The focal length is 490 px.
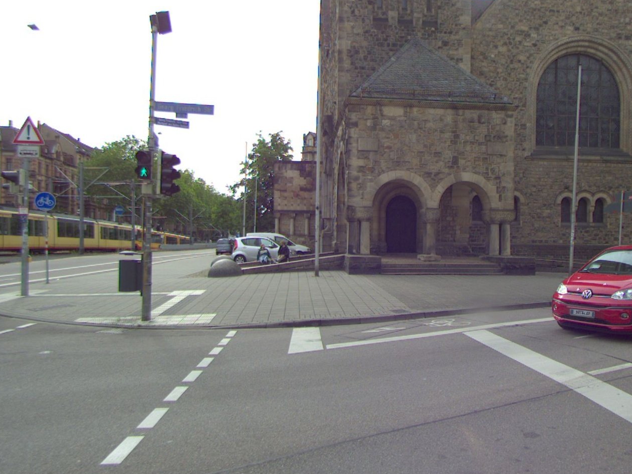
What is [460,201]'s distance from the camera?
2550cm

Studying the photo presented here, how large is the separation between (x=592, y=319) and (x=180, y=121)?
835cm

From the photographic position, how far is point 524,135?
89.9 ft

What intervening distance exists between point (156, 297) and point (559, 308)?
30.2 feet

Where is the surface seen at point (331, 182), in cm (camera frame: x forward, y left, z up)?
(2742, -87, 290)

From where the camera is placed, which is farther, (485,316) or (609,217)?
(609,217)

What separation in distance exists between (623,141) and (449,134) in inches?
599

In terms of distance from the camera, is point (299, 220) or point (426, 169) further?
point (299, 220)

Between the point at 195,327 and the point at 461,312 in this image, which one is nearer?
the point at 195,327

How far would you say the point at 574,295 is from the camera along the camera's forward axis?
7.74 m

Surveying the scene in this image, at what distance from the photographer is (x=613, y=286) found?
23.9 feet

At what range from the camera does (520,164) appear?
27.4 m

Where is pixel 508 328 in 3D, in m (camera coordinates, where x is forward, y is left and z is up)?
(8.30, -3.34, -1.52)

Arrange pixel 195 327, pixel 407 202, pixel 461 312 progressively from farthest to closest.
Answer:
pixel 407 202 > pixel 461 312 > pixel 195 327

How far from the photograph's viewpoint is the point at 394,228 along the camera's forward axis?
86.2 ft

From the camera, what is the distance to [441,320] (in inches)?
360

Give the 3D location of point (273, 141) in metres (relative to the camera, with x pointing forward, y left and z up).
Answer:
(52.50, 4.39, 9.72)

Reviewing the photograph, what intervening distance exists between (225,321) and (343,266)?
1011 cm

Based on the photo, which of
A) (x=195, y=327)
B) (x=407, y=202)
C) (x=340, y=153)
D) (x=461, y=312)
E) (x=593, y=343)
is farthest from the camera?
(x=407, y=202)

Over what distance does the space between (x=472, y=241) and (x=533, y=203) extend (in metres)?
4.23

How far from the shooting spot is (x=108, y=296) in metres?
12.9

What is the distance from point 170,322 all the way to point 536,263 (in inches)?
633

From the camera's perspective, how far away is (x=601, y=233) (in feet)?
90.4
